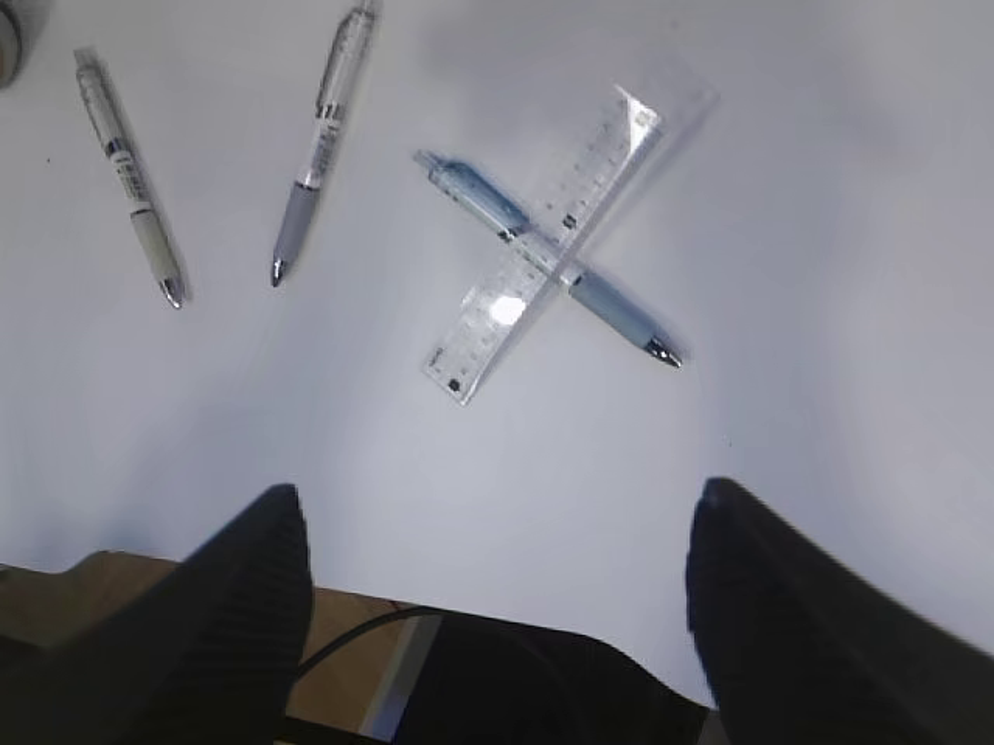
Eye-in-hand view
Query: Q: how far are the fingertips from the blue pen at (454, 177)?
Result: 23.5 centimetres
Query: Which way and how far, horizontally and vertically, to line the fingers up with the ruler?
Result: Right 5.7 centimetres / up 2.8 centimetres
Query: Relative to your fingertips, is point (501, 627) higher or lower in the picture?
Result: Lower
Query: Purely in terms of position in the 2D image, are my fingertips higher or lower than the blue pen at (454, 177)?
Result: Lower
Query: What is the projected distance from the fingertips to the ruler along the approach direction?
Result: 19.7 centimetres
